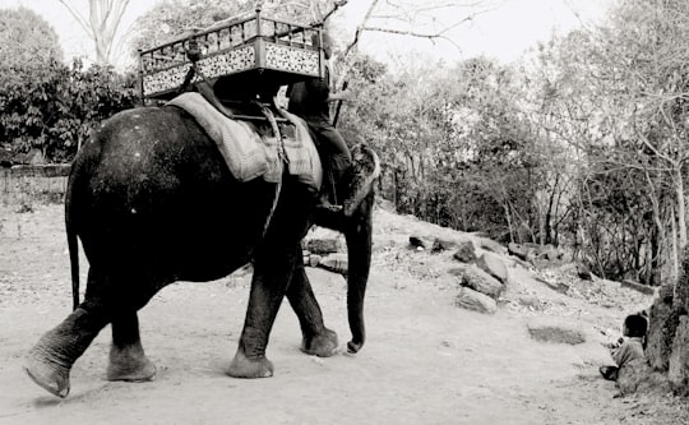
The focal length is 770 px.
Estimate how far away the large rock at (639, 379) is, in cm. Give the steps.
Opposite edges: (615, 384), (669, 382)
Real size ~ 36.8 cm
Apparent size = sqrt((669 - 615)**2 + (384 - 382)**2) = 54 px
Distance from the camera = focal length * real size / apparent size = 770 * 36.8 / 54 = 524.7 cm
